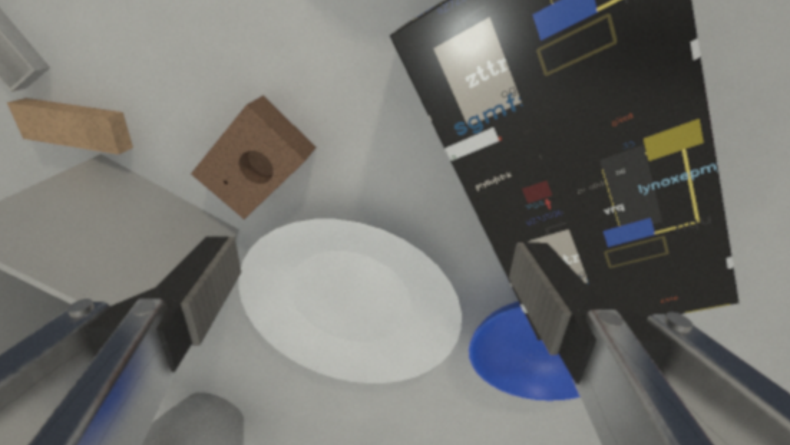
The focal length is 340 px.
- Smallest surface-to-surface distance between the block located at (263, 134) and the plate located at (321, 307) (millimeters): 23
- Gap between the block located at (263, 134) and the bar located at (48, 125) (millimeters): 75
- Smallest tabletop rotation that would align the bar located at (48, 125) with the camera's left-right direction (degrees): 7
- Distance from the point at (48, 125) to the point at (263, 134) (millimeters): 208
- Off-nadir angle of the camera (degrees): 35
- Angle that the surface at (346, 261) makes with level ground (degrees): 0
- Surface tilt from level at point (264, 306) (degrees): 23
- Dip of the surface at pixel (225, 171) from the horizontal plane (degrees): 0
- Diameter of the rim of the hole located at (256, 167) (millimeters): 29
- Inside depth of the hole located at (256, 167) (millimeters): 16
